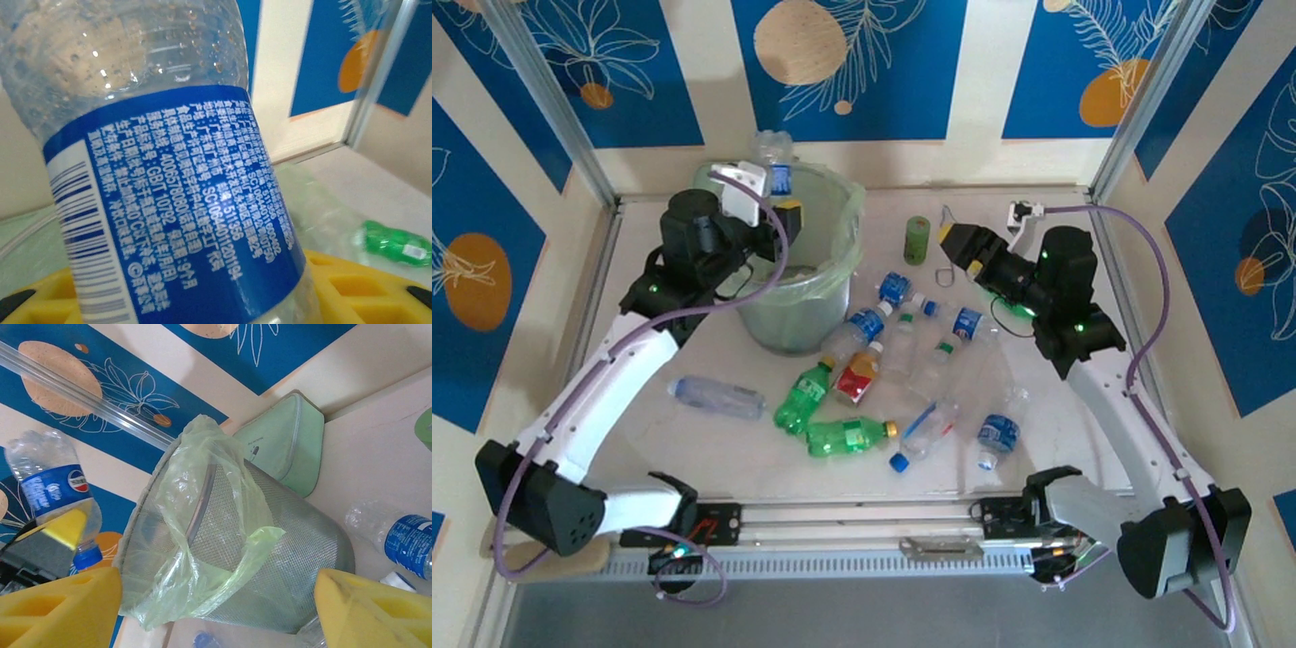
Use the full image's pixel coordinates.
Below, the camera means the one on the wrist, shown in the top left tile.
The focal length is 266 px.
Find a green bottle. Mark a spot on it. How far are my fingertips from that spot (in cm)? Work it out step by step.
Where the fingertips would meet: at (220, 260), depth ≈ 9.4 cm
Green bottle: at (397, 243), depth ≈ 47.1 cm
Ahead = object depth - fingertip depth = 47.1 - 9.4 = 37.7 cm
Right of the fingertips ≈ 32.3 cm
Down from the fingertips ≈ 11.2 cm
Straight-line distance = √(ahead² + right² + down²) = √(37.7² + 32.3² + 11.2²) = 50.9 cm
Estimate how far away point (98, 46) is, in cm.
6.4
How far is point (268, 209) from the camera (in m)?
0.065
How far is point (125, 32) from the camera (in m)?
0.065
